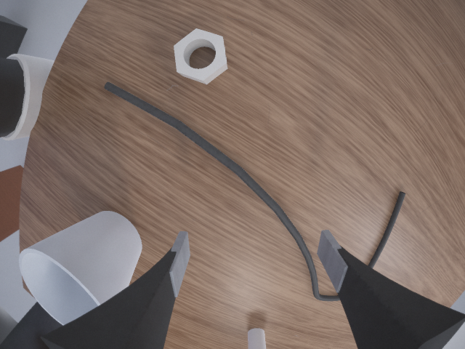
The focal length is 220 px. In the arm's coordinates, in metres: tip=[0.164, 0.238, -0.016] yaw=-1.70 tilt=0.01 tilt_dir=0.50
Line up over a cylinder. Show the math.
Cylinder: at (256, 339)
Where the gripper would land: (252, 218)
Gap right in the picture ≈ 0.012 m
Gap up in the picture ≈ -0.144 m
Picture right, in the arm's axes = (cos(yaw), sin(yaw)) = (cos(-1.70), sin(-1.70)) = (-0.129, -0.992)
Picture up, in the arm's axes = (-sin(yaw), cos(yaw)) = (0.992, -0.129)
Move = gap right * picture right + gap up * picture up = 0.012 * (-0.129, -0.992) + (-0.144) * (0.992, -0.129) = (-0.144, 0.007) m
Target = tip + move = (0.164, 0.238) + (-0.144, 0.007) = (0.020, 0.245) m
Length of the move = sqrt((-0.144)^2 + 0.007^2) = 0.144 m
Already lined up (within 0.02 m)? 0.144 >= 0.02, so no
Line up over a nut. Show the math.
Nut: at (195, 43)
Where the gripper would land: (252, 218)
Gap right in the picture ≈ -0.040 m
Gap up in the picture ≈ 0.128 m
Picture right, in the arm's axes = (cos(yaw), sin(yaw)) = (cos(-1.70), sin(-1.70)) = (-0.129, -0.992)
Picture up, in the arm's axes = (-sin(yaw), cos(yaw)) = (0.992, -0.129)
Move = gap right * picture right + gap up * picture up = -0.040 * (-0.129, -0.992) + 0.128 * (0.992, -0.129) = (0.132, 0.023) m
Target = tip + move = (0.164, 0.238) + (0.132, 0.023) = (0.296, 0.261) m
Length of the move = sqrt(0.132^2 + 0.023^2) = 0.134 m
Already lined up (within 0.02 m)? 0.134 >= 0.02, so no
